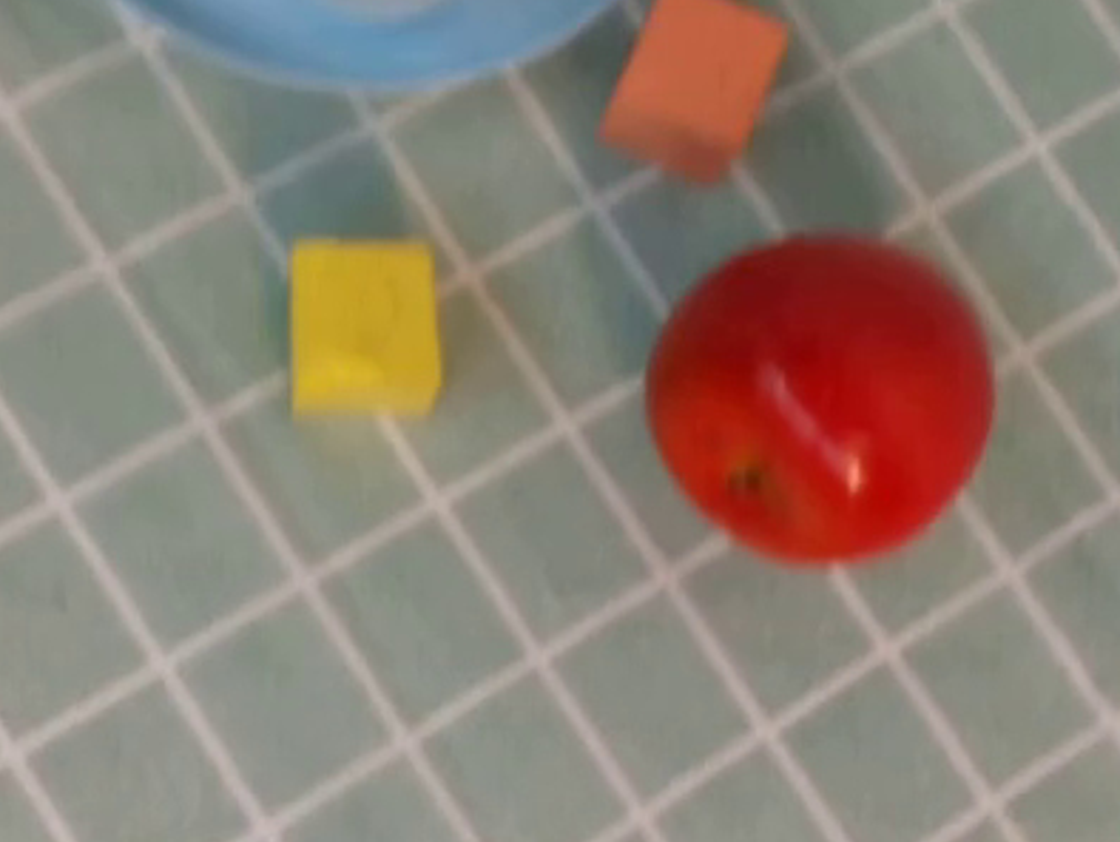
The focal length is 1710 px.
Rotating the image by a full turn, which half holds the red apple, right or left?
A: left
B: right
B
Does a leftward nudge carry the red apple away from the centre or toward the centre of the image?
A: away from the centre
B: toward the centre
B
